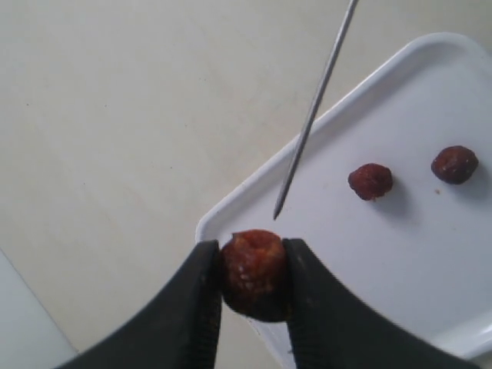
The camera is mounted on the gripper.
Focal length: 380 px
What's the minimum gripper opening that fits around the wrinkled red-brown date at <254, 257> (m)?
0.018m

